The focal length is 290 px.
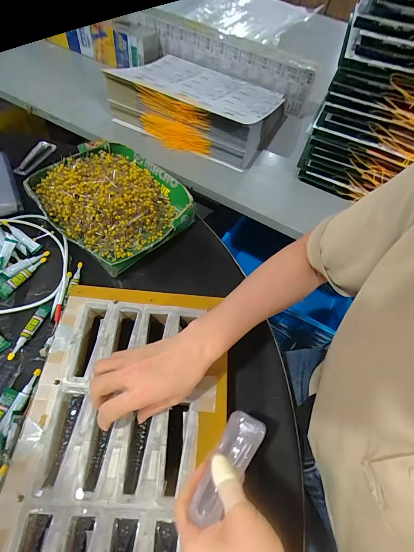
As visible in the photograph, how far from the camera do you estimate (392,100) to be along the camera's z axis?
500mm

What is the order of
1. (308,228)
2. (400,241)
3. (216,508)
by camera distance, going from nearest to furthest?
(400,241), (216,508), (308,228)

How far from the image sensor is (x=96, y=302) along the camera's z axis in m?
0.414

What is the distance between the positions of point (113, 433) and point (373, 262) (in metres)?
0.332

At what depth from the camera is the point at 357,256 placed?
298 millimetres

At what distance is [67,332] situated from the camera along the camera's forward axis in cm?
39.0

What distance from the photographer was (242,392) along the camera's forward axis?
0.413 metres

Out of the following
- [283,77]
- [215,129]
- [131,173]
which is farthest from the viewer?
[283,77]

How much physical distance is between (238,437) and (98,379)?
159 millimetres

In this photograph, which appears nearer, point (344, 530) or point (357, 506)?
point (357, 506)

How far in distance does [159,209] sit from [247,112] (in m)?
0.337

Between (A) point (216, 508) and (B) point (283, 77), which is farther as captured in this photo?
(B) point (283, 77)

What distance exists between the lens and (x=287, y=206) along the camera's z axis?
69.7cm

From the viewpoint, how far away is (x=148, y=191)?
0.541 m

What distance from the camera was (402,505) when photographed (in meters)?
0.190

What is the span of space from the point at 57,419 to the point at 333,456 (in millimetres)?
297

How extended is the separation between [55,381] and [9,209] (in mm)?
347

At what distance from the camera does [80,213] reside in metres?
0.512

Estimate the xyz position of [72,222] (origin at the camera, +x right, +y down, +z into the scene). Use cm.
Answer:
(-23.4, -9.2, 51.2)

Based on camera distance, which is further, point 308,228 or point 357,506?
point 308,228

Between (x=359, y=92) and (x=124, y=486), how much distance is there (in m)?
0.669

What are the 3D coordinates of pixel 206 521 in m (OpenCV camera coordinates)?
(0.000, 0.203, 0.243)

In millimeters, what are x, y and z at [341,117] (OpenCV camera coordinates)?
(243, -287, 533)
